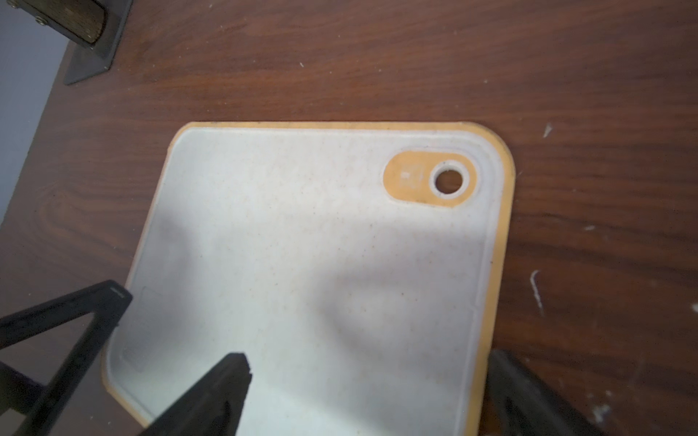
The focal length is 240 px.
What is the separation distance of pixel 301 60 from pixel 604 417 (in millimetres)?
224

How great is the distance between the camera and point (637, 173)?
0.09 m

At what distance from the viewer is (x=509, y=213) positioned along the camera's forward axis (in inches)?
3.93

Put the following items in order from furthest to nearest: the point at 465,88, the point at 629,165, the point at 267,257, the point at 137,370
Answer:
the point at 137,370 > the point at 267,257 > the point at 465,88 > the point at 629,165

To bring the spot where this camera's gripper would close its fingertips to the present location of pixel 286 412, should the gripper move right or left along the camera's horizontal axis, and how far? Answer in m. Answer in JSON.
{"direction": "left", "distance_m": 0.035}

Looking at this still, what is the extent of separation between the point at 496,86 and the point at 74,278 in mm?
380

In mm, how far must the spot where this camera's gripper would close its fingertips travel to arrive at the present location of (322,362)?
32

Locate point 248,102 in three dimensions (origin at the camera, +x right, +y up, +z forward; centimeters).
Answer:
(-8.3, 8.3, 18.7)

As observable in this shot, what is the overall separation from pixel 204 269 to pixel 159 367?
2.69 inches

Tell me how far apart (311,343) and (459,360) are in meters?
0.07

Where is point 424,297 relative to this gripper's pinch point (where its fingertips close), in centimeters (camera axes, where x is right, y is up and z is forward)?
(2.9, 1.8, 1.1)

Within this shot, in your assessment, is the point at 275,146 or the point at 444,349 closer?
the point at 444,349

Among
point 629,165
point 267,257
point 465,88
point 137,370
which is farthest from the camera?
point 137,370

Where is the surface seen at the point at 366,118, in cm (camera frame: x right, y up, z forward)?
(0.6, 5.3, 14.1)

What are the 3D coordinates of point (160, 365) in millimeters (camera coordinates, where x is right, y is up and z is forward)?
(-133, -93, 165)

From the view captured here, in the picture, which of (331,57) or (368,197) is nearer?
(368,197)

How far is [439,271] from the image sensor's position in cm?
10.5

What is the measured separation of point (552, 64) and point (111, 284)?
249mm

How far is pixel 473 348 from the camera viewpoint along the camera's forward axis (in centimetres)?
9.4

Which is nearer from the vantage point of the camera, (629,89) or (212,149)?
(629,89)

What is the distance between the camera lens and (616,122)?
0.311ft

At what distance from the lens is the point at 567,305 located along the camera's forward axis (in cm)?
8.8

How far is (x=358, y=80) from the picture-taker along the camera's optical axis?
14.9cm

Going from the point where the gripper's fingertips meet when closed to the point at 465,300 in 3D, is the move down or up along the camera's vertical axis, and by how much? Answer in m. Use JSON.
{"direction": "up", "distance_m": 0.019}

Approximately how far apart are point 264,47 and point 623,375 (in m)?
0.26

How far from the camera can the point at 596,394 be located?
81mm

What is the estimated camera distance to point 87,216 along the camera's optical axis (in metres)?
0.25
